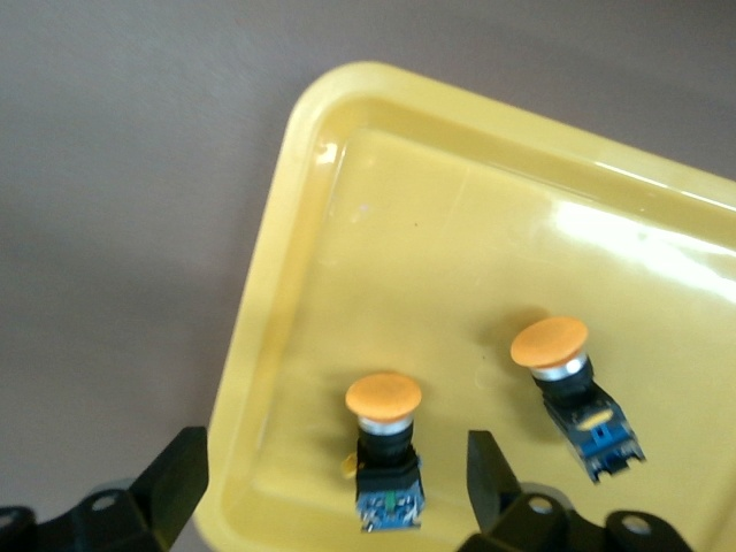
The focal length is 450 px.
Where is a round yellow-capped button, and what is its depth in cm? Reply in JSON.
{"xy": [550, 342], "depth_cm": 22.6}
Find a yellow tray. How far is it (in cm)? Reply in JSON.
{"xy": [438, 217], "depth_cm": 23.4}
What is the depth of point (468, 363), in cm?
25.0
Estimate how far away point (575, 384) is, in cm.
21.9
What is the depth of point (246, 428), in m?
0.239
